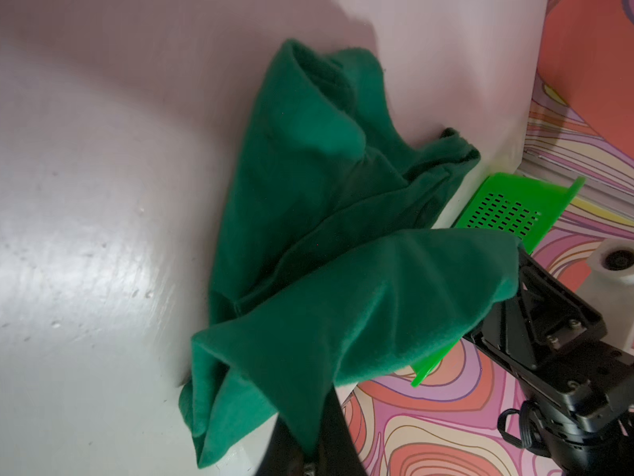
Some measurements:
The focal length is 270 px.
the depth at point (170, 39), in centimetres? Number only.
6.8
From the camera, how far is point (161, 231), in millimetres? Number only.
97
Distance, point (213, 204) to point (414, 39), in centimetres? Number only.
12.2
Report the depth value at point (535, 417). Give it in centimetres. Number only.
23.6
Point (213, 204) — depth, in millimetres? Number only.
106
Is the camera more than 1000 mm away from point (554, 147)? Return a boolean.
false
